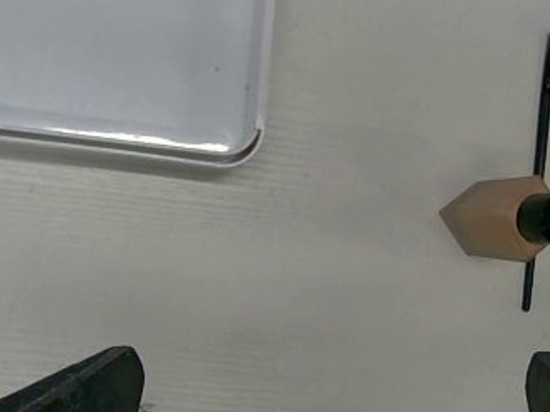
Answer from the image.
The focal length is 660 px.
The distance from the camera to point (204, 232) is 0.34m.
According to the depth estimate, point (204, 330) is 0.34m from the camera.
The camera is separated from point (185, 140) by 0.33m.
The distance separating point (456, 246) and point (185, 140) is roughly 0.16m.
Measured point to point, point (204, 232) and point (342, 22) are 0.13m apart.
